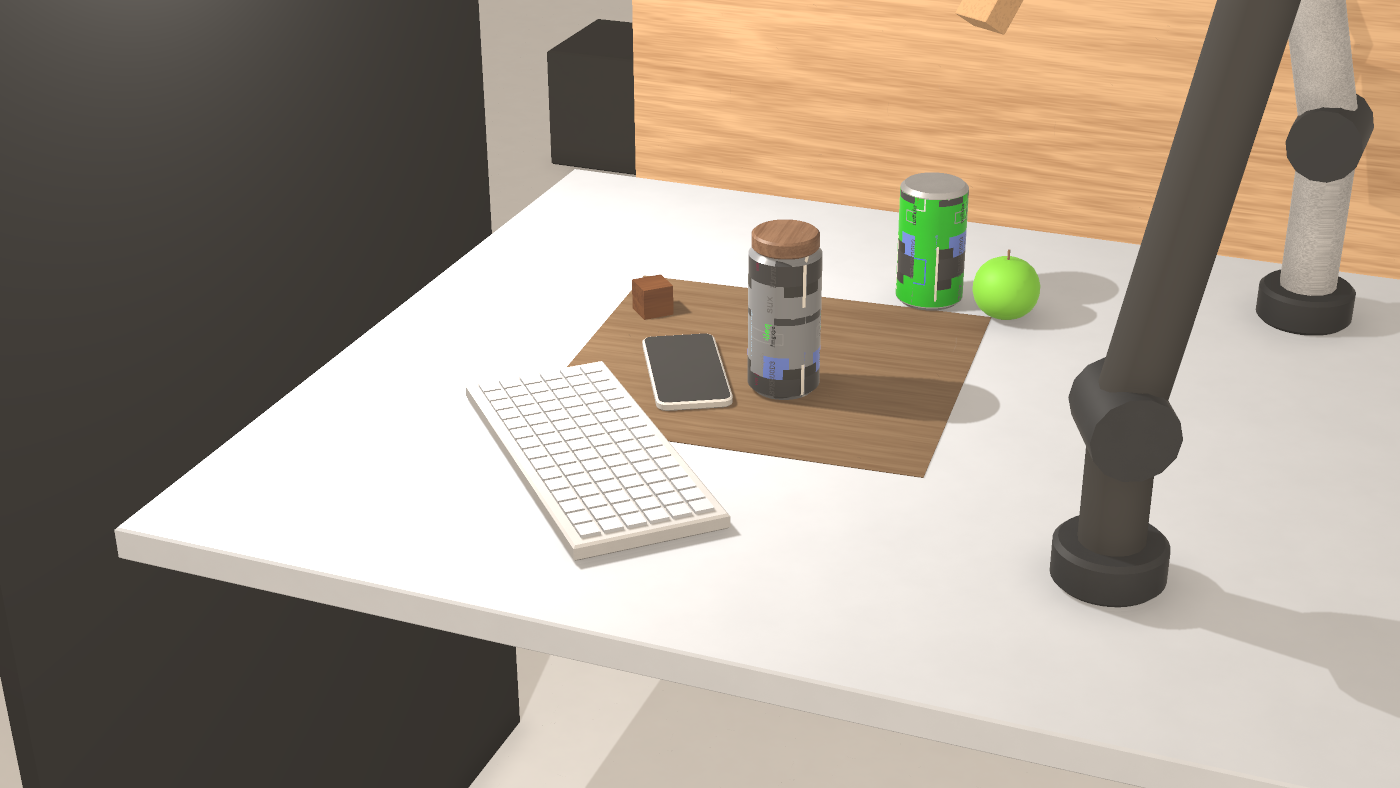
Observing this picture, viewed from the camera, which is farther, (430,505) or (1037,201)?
(1037,201)

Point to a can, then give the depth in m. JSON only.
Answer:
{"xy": [931, 240], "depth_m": 1.865}

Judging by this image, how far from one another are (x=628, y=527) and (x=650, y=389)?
26.9 centimetres

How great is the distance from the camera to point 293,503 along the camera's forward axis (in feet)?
5.17

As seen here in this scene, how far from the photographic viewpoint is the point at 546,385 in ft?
5.67

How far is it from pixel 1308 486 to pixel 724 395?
0.50 metres

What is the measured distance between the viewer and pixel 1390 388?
1748 mm

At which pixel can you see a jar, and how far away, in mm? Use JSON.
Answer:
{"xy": [784, 309], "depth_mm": 1686}

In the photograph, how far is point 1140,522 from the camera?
1.42m

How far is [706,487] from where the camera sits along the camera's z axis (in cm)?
156.8

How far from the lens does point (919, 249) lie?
6.146 ft

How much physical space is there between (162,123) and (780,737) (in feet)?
4.32

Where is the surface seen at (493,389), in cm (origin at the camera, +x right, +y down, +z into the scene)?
(-18.3, -0.4, 171.6)

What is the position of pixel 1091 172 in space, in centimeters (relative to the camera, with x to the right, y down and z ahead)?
(45.5, -25.7, 225.4)

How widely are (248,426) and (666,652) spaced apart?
0.51m

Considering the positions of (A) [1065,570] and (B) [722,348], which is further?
(B) [722,348]

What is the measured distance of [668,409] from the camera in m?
1.71

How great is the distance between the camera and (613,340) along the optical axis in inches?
72.65

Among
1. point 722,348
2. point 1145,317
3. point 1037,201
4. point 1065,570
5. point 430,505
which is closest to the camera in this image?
point 1145,317
